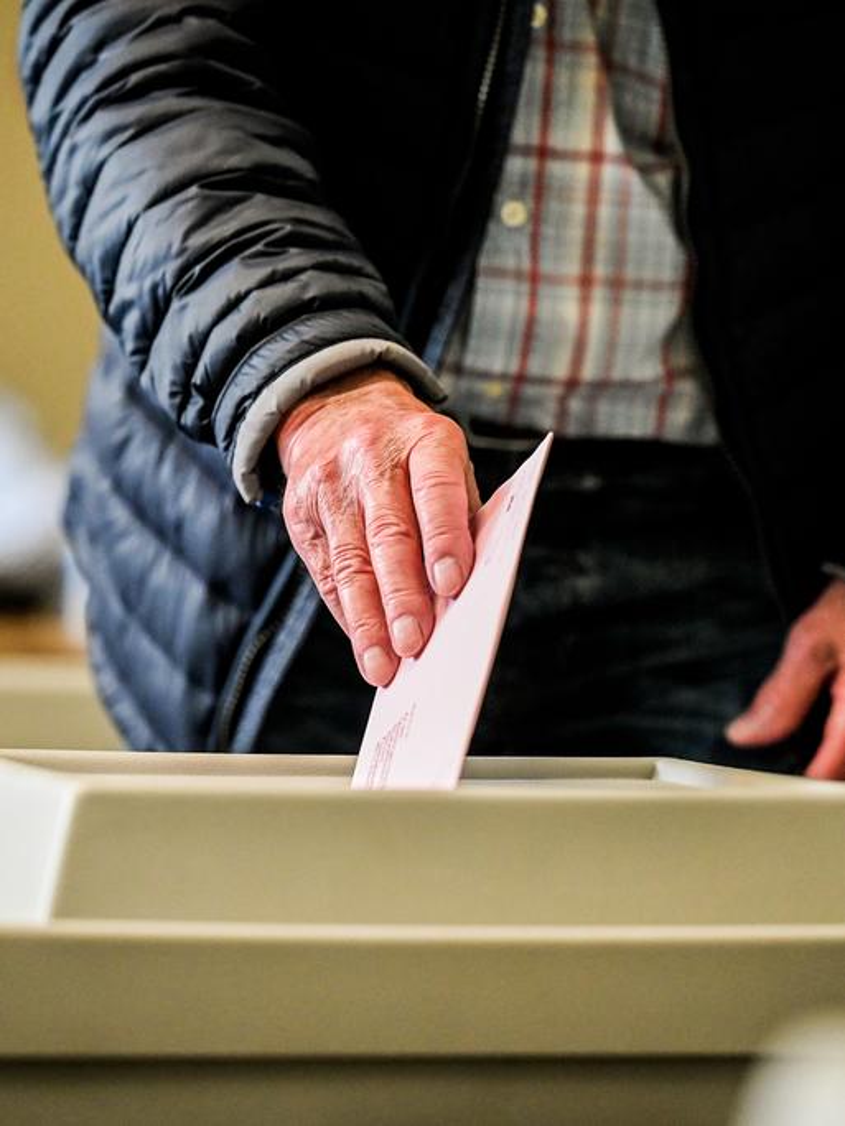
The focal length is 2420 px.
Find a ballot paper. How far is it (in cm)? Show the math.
Location: (452, 656)
Opposite edges: (392, 787), (550, 435)
Apparent size = √((550 − 392)² + (787 − 435)²) = 386 px
True size ≈ 22.0 cm
Distance = focal length × true size ÷ apparent size = 2420 × 22.0 ÷ 386 = 137.9 cm
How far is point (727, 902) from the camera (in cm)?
129.9
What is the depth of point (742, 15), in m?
1.92
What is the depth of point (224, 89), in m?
1.78
